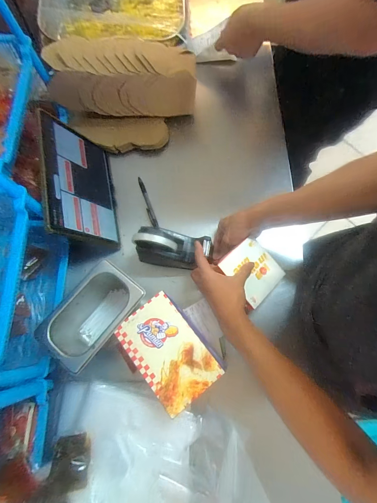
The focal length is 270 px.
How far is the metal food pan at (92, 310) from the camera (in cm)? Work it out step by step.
Edge pixels: (127, 275), (53, 357)
Physical size across the line of sight ≈ 20.8 cm
Size in pixels = √((127 − 53)² + (357 − 275)²) = 110 px
Depth = focal length × physical size / size in pixels = 270 × 20.8 / 110 = 51.1 cm
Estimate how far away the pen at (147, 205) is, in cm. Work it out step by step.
Edge pixels: (138, 177), (156, 228)
Physical size across the line of sight ≈ 12.7 cm
Size in pixels = √((156 − 138)² + (228 − 177)²) = 54 px
Depth = focal length × physical size / size in pixels = 270 × 12.7 / 54 = 63.5 cm
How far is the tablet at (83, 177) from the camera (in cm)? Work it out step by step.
Edge pixels: (39, 109), (119, 244)
Physical size across the line of sight ≈ 32.0 cm
Size in pixels = √((119 − 39)² + (244 − 109)²) = 157 px
Depth = focal length × physical size / size in pixels = 270 × 32.0 / 157 = 55.0 cm
